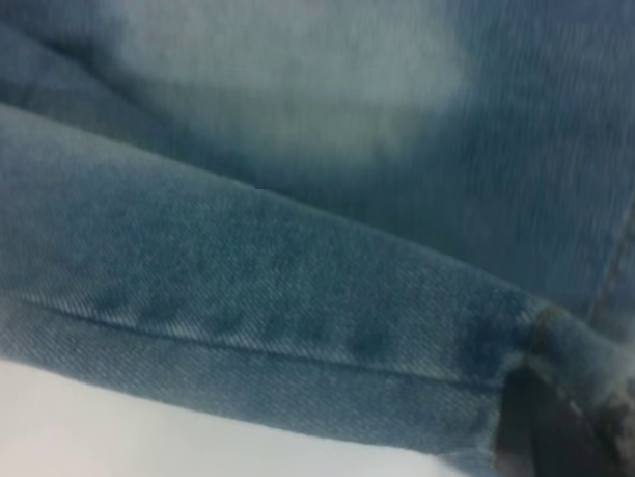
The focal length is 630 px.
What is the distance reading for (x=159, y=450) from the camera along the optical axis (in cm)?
27.2

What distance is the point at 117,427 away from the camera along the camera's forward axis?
0.278 metres

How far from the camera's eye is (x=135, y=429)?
0.276 meters

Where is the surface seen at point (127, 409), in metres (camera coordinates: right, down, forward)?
(-0.084, 0.075, 0.278)

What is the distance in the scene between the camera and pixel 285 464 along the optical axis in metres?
0.258

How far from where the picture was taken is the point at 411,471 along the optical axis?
0.247 meters

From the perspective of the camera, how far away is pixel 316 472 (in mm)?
254

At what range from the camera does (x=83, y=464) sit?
0.279 m

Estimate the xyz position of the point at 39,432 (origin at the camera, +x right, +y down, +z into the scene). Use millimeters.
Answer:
(-125, 88, 287)

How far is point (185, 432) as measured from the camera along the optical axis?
0.888 ft

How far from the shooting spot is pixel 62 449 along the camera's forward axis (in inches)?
11.13
